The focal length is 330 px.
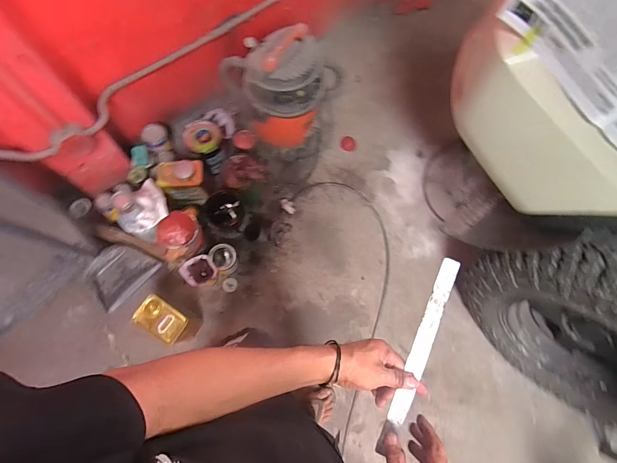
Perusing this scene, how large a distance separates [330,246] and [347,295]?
22.8 centimetres

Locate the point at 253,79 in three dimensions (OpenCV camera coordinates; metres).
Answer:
(-0.191, -0.527, 1.137)

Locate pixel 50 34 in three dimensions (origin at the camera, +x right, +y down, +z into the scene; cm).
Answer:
(-68.6, -52.3, 86.8)

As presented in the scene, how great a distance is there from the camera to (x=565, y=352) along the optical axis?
115.3 cm

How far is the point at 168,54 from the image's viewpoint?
3.901 feet

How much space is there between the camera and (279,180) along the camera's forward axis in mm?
1540

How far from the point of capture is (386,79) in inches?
66.03

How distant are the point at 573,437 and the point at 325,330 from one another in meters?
1.02

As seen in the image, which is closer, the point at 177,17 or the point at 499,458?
the point at 177,17

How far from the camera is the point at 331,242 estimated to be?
146.3 centimetres

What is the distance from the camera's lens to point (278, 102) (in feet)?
3.88

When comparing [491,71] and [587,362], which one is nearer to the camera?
[491,71]

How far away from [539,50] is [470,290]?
0.84 m

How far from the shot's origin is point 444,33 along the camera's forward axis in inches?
65.62

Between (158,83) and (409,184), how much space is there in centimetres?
115.3

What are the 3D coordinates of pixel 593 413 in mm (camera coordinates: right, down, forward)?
(968, 617, 1108)

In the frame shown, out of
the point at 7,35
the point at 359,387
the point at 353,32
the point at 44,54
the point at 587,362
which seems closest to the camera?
the point at 359,387

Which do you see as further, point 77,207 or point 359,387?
point 77,207

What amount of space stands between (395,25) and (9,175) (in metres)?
1.88

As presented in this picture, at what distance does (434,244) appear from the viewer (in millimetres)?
1514

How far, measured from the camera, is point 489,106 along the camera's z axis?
82.3 centimetres

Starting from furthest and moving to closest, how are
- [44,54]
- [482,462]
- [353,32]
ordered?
[353,32] → [482,462] → [44,54]

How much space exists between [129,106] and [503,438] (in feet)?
6.30
